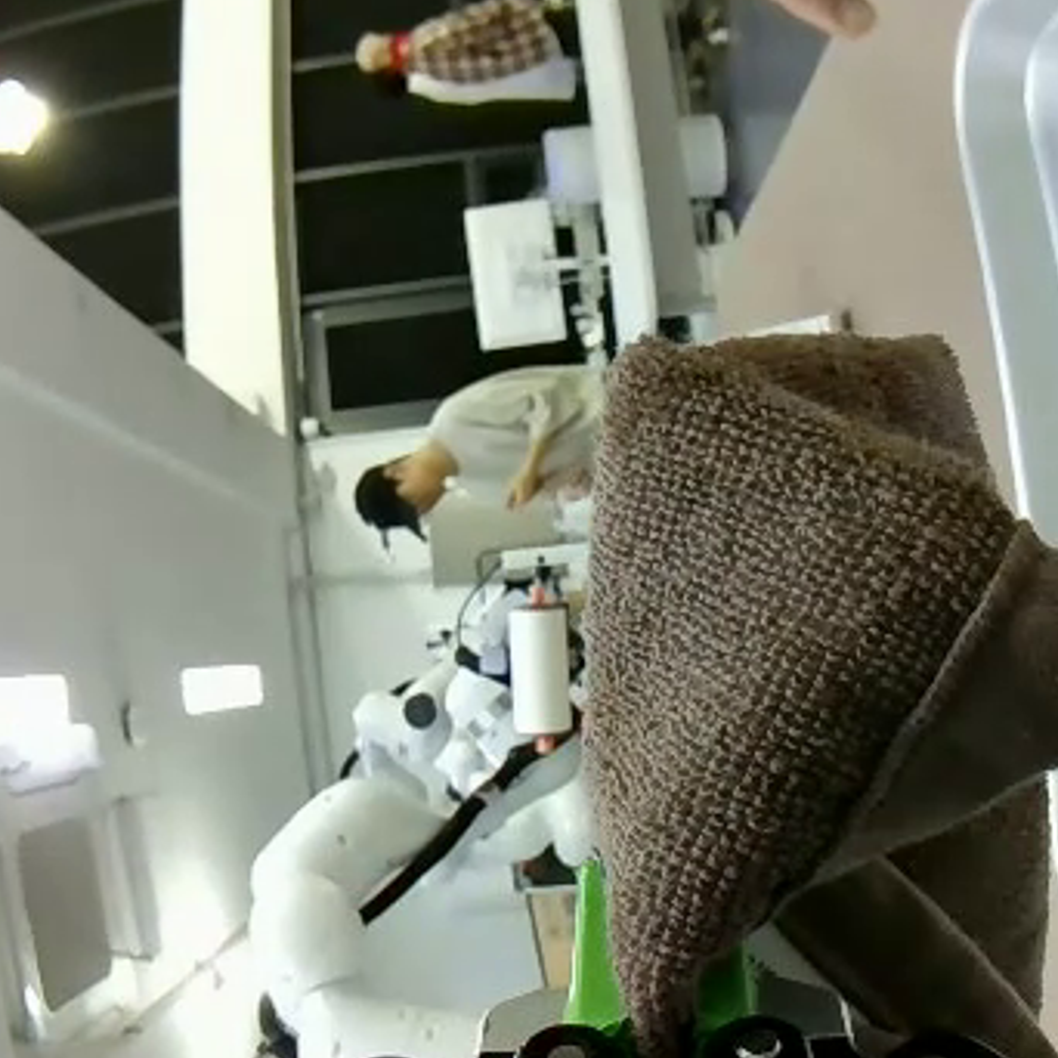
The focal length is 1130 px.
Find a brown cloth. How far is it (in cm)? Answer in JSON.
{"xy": [849, 663], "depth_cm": 10.5}
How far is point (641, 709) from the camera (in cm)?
11.5
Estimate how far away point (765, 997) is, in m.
0.113
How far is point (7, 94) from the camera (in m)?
4.316
